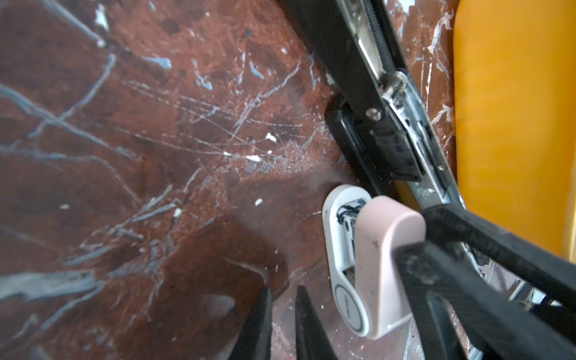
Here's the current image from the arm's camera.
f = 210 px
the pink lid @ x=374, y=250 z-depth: 3 inches.
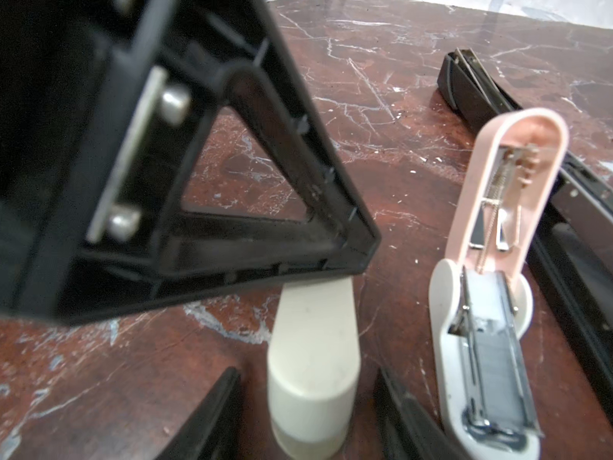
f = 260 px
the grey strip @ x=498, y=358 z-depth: 3 inches.
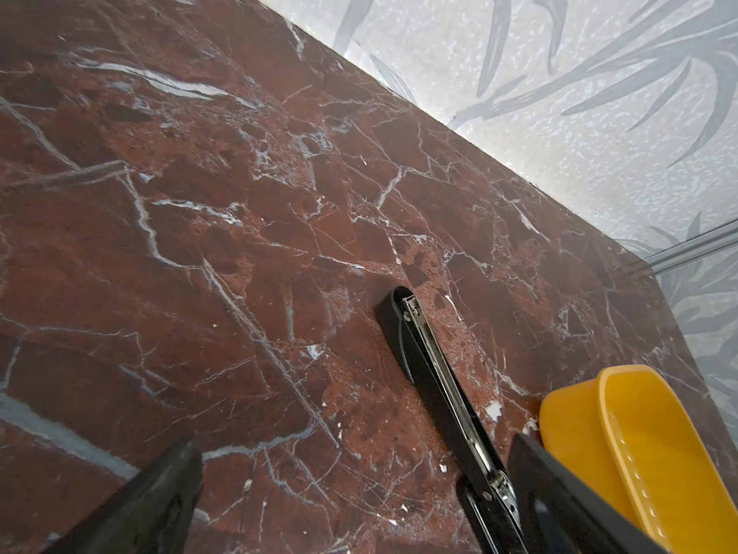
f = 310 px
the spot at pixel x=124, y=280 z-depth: 7 inches.
